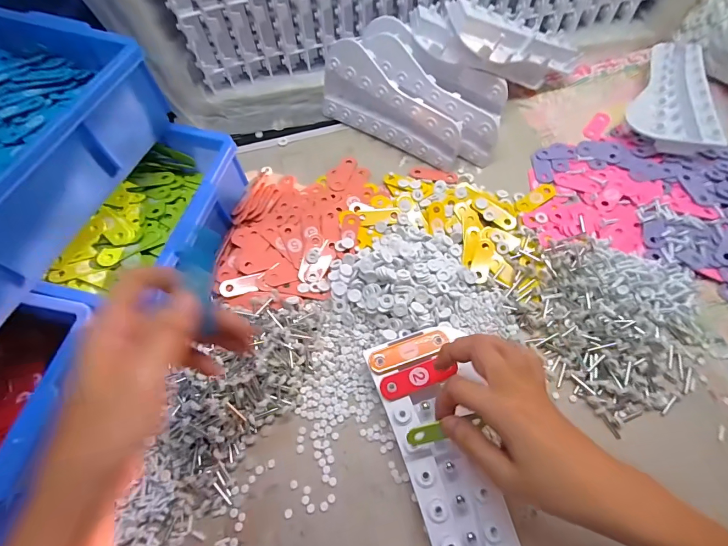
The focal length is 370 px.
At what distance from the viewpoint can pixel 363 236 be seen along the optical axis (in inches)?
19.05

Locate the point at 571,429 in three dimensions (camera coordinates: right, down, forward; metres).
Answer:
(0.157, 0.118, 0.278)

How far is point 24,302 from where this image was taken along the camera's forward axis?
1.211 feet

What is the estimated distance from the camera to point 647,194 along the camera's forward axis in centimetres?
48.5

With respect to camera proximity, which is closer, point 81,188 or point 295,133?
point 81,188

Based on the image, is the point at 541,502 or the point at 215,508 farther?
the point at 215,508

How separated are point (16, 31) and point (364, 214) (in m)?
0.46

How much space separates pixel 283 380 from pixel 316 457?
0.09 metres

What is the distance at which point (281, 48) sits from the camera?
58.2cm

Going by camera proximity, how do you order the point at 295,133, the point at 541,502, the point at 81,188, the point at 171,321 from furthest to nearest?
the point at 295,133
the point at 81,188
the point at 541,502
the point at 171,321

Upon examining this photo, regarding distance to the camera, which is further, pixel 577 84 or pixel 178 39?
pixel 577 84

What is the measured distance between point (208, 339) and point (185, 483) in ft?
0.70

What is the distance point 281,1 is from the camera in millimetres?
526

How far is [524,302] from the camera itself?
0.43 meters

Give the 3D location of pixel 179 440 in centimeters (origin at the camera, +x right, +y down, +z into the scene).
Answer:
(-19.2, 17.4, 38.1)

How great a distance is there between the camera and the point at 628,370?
0.38m

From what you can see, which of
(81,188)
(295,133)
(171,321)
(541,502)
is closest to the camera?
(171,321)

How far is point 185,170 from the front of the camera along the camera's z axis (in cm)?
52.9

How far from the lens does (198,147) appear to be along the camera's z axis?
0.47 metres

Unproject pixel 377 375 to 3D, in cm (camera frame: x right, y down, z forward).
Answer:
(1.4, 10.6, 38.0)

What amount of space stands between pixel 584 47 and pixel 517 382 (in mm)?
636

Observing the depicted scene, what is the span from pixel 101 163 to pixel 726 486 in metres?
0.71

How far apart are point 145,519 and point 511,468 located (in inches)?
13.58
